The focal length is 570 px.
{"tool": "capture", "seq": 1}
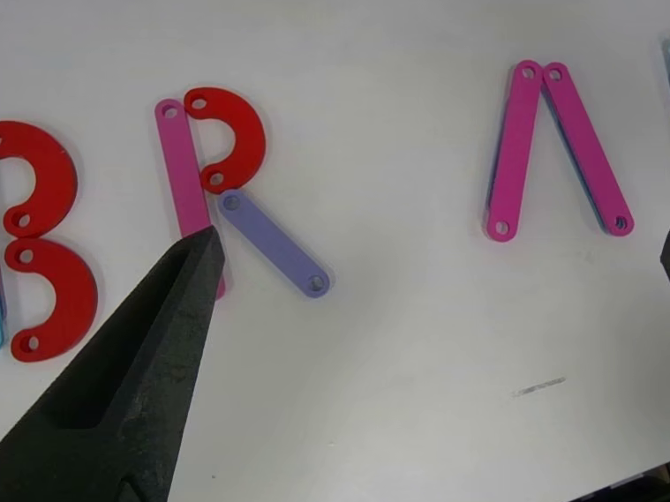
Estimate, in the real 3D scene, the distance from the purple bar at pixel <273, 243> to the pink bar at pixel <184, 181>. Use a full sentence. Measured point to point, the purple bar at pixel <273, 243> and the pink bar at pixel <184, 181> are 6.6 cm apart.
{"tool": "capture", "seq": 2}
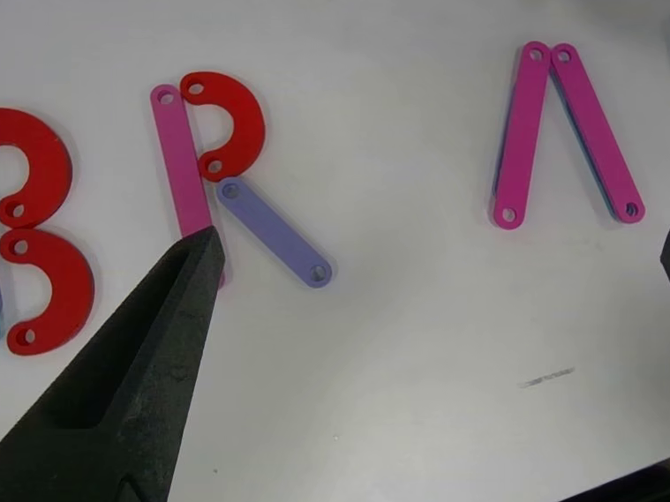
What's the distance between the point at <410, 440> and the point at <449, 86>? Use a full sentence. The Euclidean distance from the point at <410, 440> to the point at <449, 86> measures 23.0 cm.
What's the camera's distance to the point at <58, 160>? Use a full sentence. From the viewpoint of this photo, the point at <58, 160> is 35.2 cm away.
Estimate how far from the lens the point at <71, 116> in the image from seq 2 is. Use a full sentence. The z-distance from the camera to the point at <71, 116> in the image from seq 2 is 36.3 cm.
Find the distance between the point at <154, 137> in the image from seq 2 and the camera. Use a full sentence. The depth at the point at <154, 137> in the image from seq 2 is 36.3 cm.
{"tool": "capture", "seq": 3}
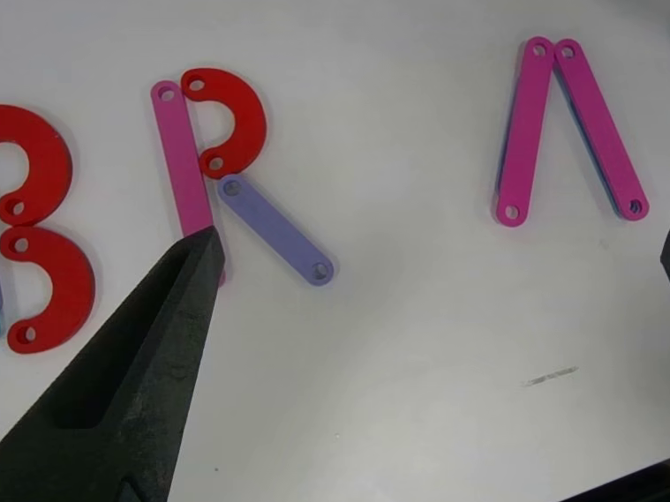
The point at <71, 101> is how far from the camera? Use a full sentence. The point at <71, 101> sits 36.2 cm from the camera.
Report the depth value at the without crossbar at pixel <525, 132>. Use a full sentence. The without crossbar at pixel <525, 132> is at a depth of 35.6 cm.
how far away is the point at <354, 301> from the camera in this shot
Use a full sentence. The point at <354, 301> appears at a camera distance of 34.7 cm.
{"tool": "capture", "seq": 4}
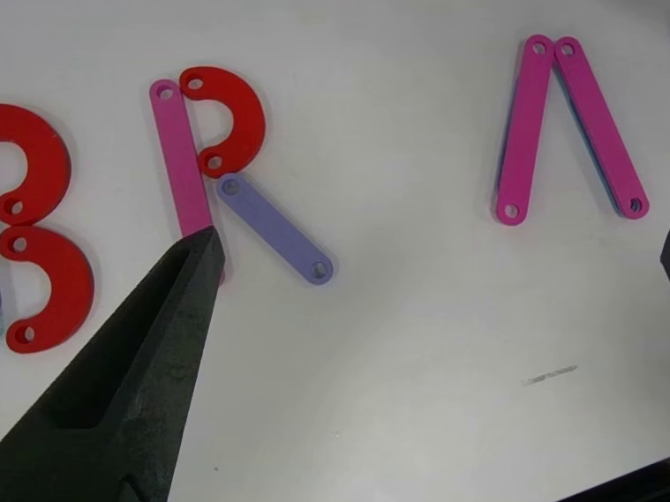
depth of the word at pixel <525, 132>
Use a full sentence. The depth of the word at pixel <525, 132> is 35.5 cm.
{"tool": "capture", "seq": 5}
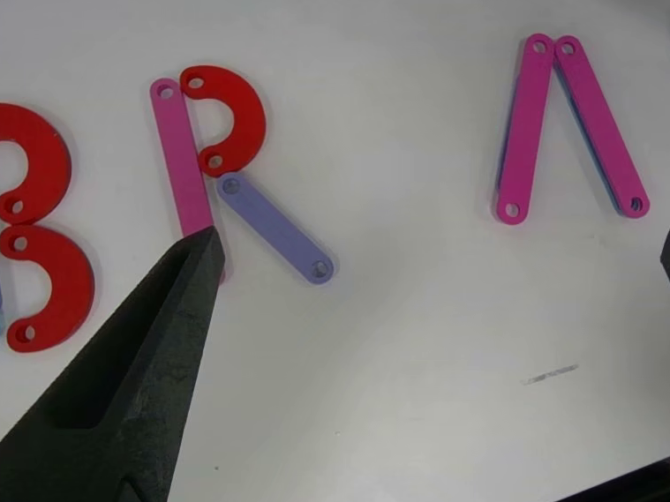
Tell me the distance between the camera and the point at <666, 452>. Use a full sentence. The camera is separated from the point at <666, 452> by 33.5 cm.
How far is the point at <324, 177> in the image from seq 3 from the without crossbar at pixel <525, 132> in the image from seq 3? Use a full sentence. The distance from the point at <324, 177> in the image from seq 3 to the without crossbar at pixel <525, 132> in the image from seq 3 is 13.2 cm.
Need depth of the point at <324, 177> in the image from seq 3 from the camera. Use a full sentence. The point at <324, 177> in the image from seq 3 appears at a camera distance of 35.9 cm.
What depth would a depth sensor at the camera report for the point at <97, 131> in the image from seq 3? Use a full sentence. The estimated depth of the point at <97, 131> in the image from seq 3 from the camera is 35.9 cm.
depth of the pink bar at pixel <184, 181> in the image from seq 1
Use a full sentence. The depth of the pink bar at pixel <184, 181> in the image from seq 1 is 36.4 cm.
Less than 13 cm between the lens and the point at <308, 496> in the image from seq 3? No
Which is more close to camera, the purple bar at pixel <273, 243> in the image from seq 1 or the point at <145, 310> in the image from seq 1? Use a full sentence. Looking at the purple bar at pixel <273, 243> in the image from seq 1 and the point at <145, 310> in the image from seq 1, the camera sits closer to the point at <145, 310> in the image from seq 1.
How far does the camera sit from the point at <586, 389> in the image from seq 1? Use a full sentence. The depth at the point at <586, 389> in the image from seq 1 is 35.4 cm.
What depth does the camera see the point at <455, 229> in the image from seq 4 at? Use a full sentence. The point at <455, 229> in the image from seq 4 lies at roughly 35.6 cm from the camera.
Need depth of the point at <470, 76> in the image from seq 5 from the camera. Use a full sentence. The distance from the camera to the point at <470, 76> in the image from seq 5 comes out to 37.3 cm.
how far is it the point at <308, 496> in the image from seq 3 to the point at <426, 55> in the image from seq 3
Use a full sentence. The straight-line distance between the point at <308, 496> in the image from seq 3 and the point at <426, 55> in the image from seq 3 is 28.6 cm.
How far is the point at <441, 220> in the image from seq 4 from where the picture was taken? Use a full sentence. From where the picture was taken, the point at <441, 220> in the image from seq 4 is about 35.6 cm away.
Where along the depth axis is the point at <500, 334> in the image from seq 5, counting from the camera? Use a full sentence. From the look of it, the point at <500, 334> in the image from seq 5 is 34.5 cm from the camera.
